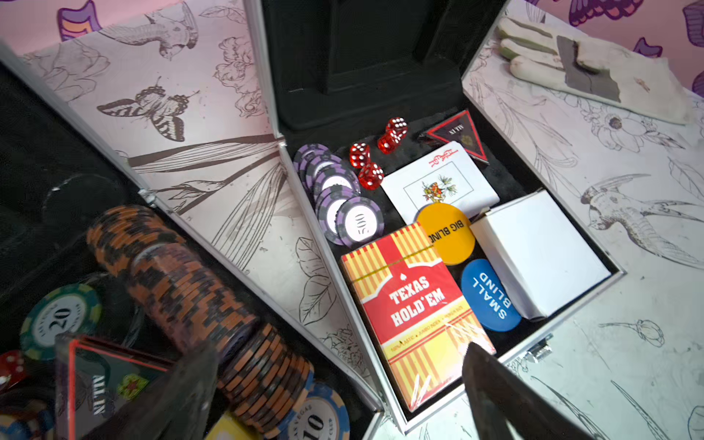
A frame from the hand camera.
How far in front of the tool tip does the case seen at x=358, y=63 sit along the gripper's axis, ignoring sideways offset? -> 179 mm.
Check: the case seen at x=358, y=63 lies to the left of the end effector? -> Nope.
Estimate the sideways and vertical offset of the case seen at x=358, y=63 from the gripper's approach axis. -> Right 15 mm / up 102 mm.
